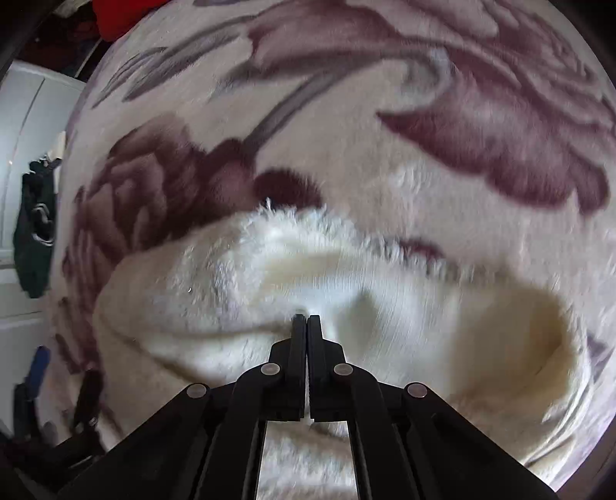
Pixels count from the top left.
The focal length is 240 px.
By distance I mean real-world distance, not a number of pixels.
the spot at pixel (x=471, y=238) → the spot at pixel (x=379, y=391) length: 8.9 centimetres.
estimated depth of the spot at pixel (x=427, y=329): 10.0 centimetres.
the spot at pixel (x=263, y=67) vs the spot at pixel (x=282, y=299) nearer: The spot at pixel (x=282, y=299).
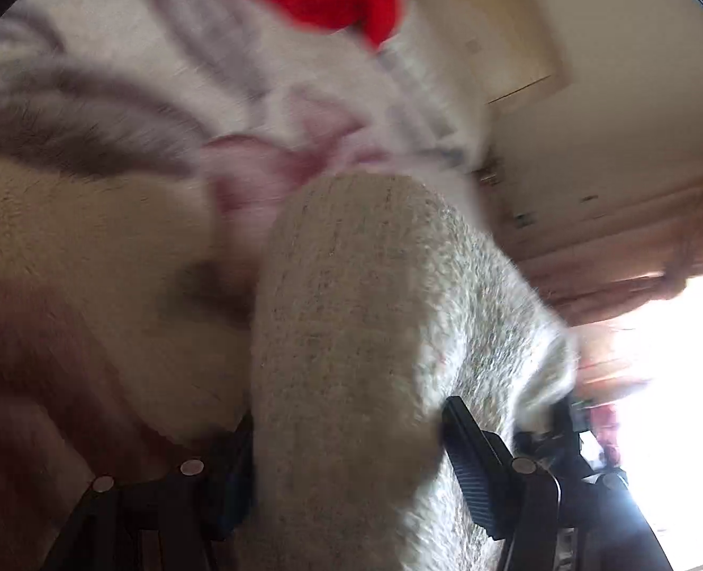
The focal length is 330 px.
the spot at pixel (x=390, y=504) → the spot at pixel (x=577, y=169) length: 180.0 centimetres.
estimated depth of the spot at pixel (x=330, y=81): 36.3 centimetres.
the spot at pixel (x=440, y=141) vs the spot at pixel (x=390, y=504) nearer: The spot at pixel (x=390, y=504).
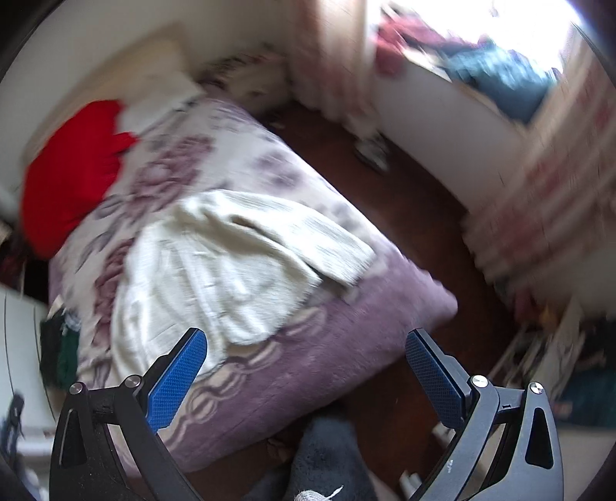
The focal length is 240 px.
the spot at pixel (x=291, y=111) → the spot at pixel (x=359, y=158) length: 71.2 centimetres.
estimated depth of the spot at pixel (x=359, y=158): 126.6 centimetres.
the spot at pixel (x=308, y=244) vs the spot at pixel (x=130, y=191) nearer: The spot at pixel (x=308, y=244).
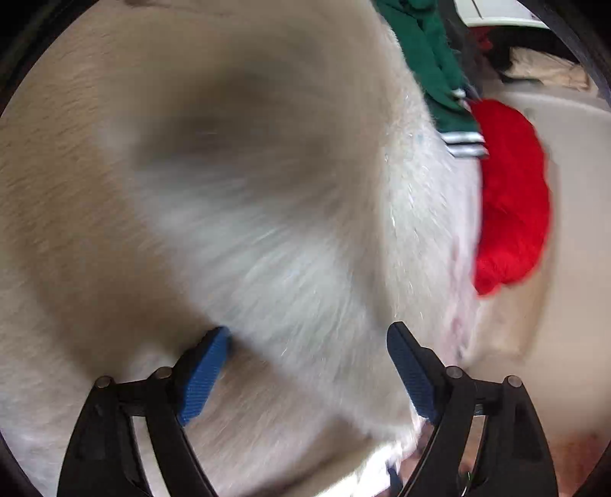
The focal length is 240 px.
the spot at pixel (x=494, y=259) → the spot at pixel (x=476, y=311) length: 35.4 centimetres.
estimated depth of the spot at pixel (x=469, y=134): 22.0 centimetres.
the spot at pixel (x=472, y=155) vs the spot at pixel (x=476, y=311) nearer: The spot at pixel (x=472, y=155).
